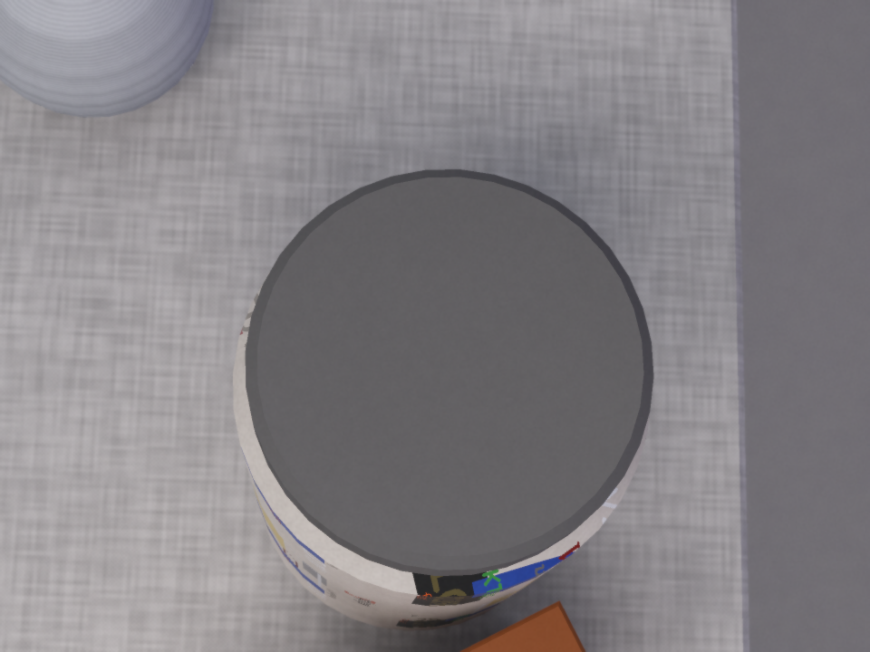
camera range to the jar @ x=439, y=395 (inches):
10.9
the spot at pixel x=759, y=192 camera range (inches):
55.5
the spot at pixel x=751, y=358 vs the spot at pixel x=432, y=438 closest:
spot at pixel x=432, y=438
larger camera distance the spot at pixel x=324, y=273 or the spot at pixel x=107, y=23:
spot at pixel x=107, y=23
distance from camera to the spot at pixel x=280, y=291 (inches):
11.0
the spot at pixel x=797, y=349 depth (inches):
54.4
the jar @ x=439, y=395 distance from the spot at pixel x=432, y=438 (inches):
0.3
